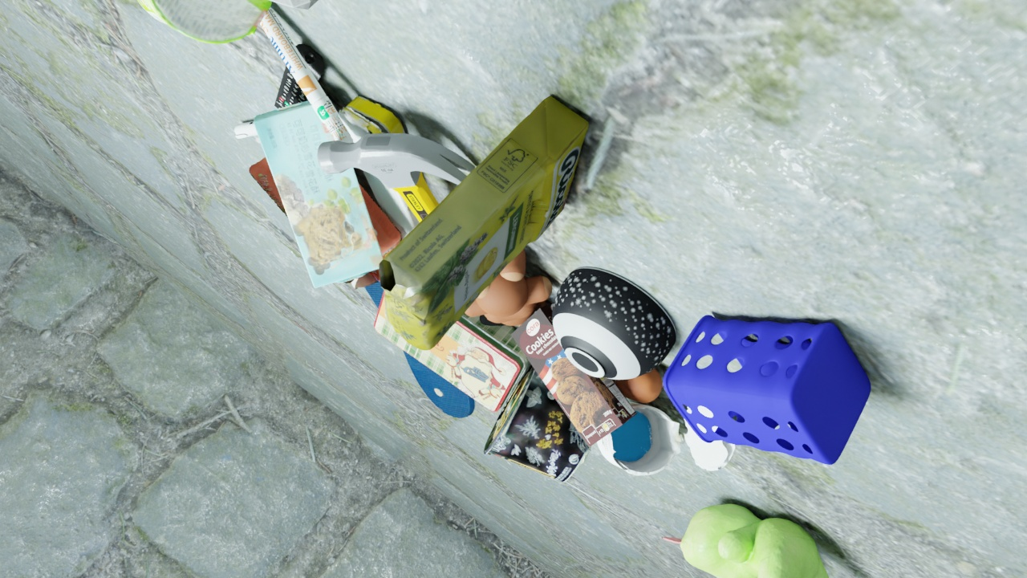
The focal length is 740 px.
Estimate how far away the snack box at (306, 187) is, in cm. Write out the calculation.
Endpoints: (288, 106), (352, 279)
Real size: about 18.1 cm
Size in the image = sqrt((352 - 288)^2 + (279 - 106)^2) = 184 px
Distance from the camera = focal length * real size / size in the image = 740 * 18.1 / 184 = 72.8 cm
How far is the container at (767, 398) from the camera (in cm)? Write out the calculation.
Endpoints: (665, 389), (870, 389)
Real size: about 15.8 cm
Size in the image = 870 - 665 = 205 px
Distance from the camera = focal length * real size / size in the image = 740 * 15.8 / 205 = 57.0 cm
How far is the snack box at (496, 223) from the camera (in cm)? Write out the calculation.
Endpoints: (584, 119), (389, 322)
Real size: about 20.3 cm
Size in the image = sqrt((584 - 389)^2 + (322 - 119)^2) = 281 px
Distance from the camera = focal length * real size / size in the image = 740 * 20.3 / 281 = 53.5 cm
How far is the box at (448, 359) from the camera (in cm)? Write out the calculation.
Endpoints: (379, 300), (511, 388)
Real size: about 20.3 cm
Size in the image = sqrt((511 - 379)^2 + (388 - 300)^2) = 159 px
Distance from the camera = focal length * real size / size in the image = 740 * 20.3 / 159 = 94.5 cm
